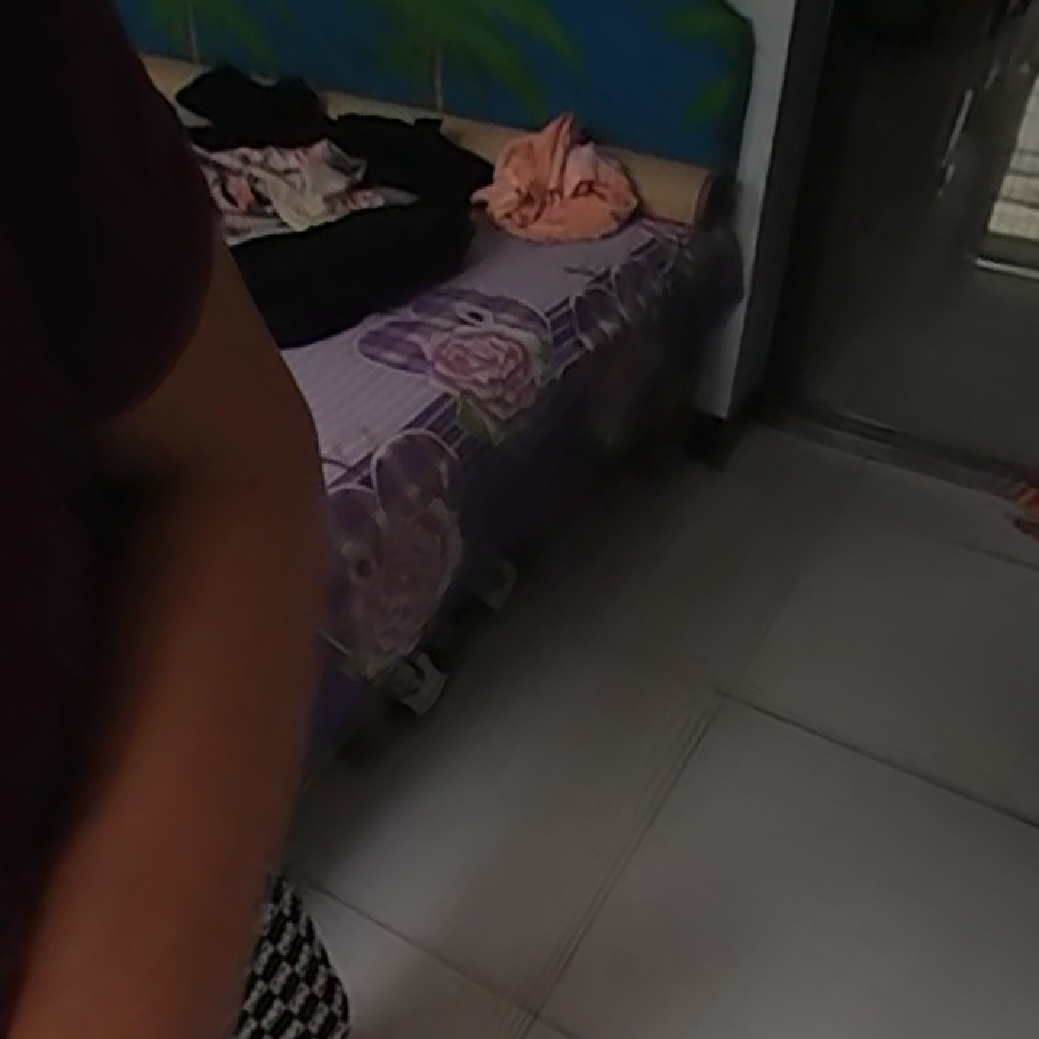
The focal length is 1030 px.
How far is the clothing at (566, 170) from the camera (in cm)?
171.2
